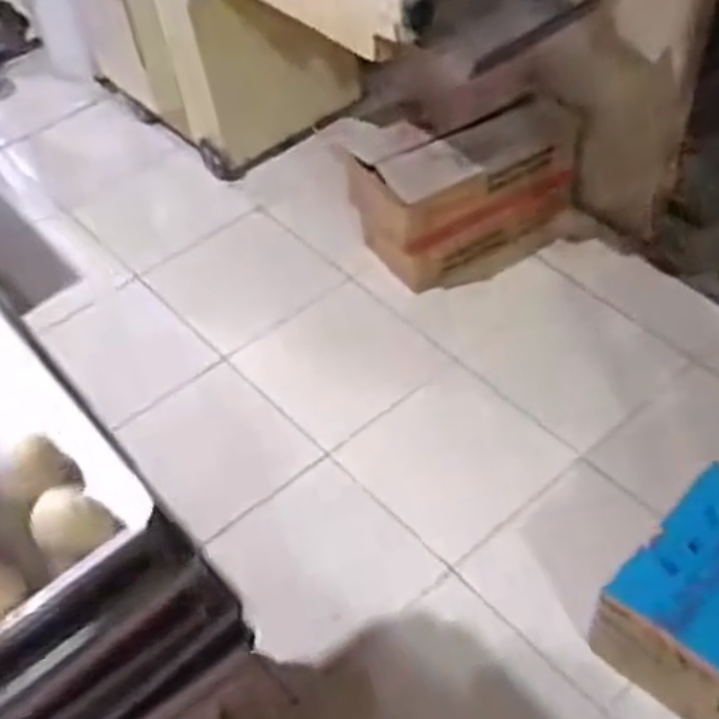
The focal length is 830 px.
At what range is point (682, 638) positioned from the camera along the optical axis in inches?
51.08

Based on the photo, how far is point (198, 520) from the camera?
5.720 feet

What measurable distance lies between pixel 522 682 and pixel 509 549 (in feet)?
0.97

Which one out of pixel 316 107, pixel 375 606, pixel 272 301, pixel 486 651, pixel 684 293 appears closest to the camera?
pixel 486 651

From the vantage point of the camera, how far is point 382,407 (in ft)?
5.98

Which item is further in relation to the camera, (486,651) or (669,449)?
(669,449)

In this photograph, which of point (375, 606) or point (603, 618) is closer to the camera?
point (603, 618)

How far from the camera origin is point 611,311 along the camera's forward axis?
6.624 feet

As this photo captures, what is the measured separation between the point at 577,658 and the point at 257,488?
0.75 metres

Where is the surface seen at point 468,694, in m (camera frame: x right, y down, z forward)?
(0.200, 0.616, 1.449)

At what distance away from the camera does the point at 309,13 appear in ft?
6.24

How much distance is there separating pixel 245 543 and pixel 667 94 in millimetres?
1351

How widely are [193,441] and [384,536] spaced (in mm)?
441

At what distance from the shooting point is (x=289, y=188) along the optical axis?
2.56 meters

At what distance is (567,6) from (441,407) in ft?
2.91

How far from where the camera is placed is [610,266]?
200.0cm

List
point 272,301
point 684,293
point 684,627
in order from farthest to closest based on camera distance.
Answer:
point 272,301 > point 684,293 > point 684,627

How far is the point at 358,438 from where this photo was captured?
5.959ft

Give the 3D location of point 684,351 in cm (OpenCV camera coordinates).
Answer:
(78.3, -1.5, 197.6)

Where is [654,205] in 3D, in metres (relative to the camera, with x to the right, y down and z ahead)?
(0.718, -0.364, 2.046)

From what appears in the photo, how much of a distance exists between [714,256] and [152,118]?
5.304 feet

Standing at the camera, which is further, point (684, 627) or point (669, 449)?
point (669, 449)

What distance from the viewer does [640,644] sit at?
135.0 centimetres
